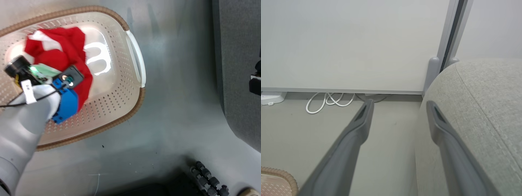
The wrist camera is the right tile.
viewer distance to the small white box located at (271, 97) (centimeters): 61.1
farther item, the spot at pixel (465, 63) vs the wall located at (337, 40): wall located at (337, 40)
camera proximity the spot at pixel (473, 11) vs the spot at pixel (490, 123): spot at pixel (490, 123)
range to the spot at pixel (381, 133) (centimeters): 51.6
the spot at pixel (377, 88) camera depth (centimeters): 58.5
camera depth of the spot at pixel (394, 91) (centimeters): 59.5
